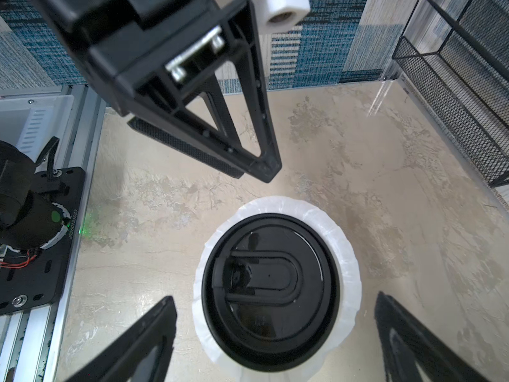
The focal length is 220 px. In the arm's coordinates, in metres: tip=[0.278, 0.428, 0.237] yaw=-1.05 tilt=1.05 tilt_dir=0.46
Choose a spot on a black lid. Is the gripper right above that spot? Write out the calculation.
Black lid: at (271, 293)
Spot straight below the gripper: (271, 319)
Gap right in the image ≈ 0.000 m
Gap up in the image ≈ 0.013 m
Image right, in the arm's axes = (cos(yaw), sin(yaw)) = (cos(-1.05), sin(-1.05)) = (0.498, -0.867)
Image up, in the arm's axes = (-sin(yaw), cos(yaw)) = (0.867, 0.498)
Move = gap right · image right + gap up · image up = 0.000 · (0.498, -0.867) + 0.013 · (0.867, 0.498) = (0.011, 0.006) m
Target = tip + move = (0.278, 0.428) + (0.011, 0.006) = (0.289, 0.434) m
Distance to move = √(0.011² + 0.006²) = 0.013 m
Lined up (within 0.02 m)? 0.013 < 0.02, so yes
